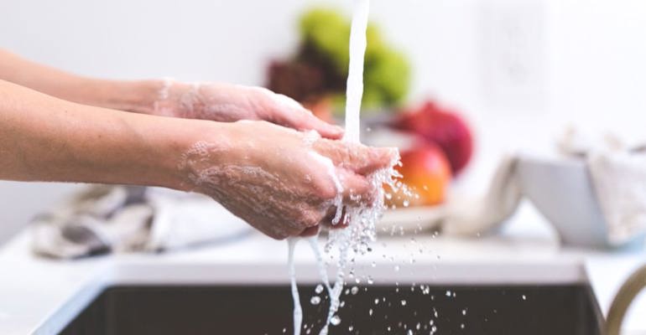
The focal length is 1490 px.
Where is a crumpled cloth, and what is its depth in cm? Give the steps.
Location: (131, 222)
Opposite edges: (30, 227), (240, 219)
Apparent size = √((240 − 30)² + (227 − 219)²) = 210 px
Actual size ≈ 30.0 cm
Depth = focal length × actual size ÷ apparent size = 1490 × 30.0 ÷ 210 = 212.9 cm
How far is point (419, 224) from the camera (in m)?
2.166
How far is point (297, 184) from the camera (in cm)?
148.0
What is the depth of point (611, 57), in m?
2.827
